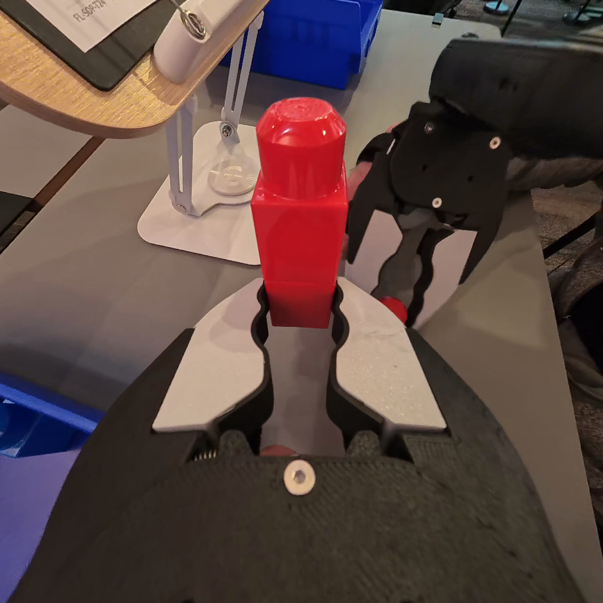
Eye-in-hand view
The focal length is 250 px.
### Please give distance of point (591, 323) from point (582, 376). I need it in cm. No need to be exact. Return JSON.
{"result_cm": 7}

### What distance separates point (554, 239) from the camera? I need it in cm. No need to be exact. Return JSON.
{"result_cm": 134}

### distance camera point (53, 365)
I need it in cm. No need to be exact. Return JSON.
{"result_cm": 22}

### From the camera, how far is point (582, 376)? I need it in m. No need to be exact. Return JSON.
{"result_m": 0.27}

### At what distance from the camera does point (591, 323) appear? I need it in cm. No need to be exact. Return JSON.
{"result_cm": 29}

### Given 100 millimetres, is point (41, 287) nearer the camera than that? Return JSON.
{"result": false}

